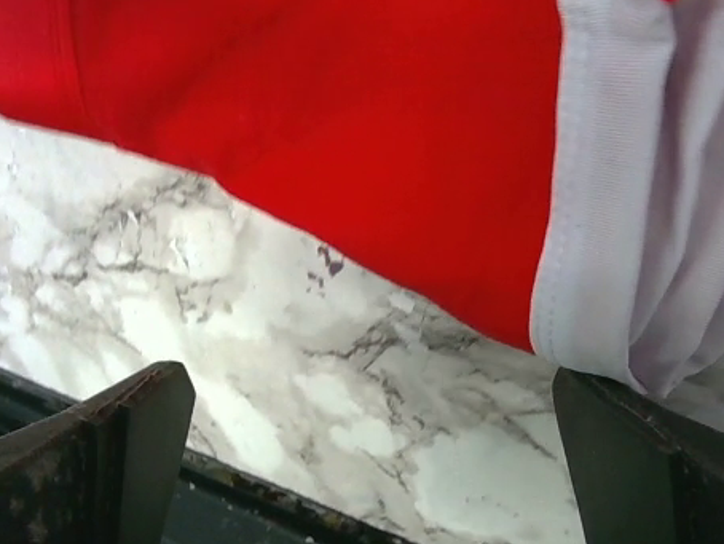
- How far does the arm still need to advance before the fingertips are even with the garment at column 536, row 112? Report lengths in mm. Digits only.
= 34
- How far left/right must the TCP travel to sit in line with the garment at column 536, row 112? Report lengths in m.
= right 0.036
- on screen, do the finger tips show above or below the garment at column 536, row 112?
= below
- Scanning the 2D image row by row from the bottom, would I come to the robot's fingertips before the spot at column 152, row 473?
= no
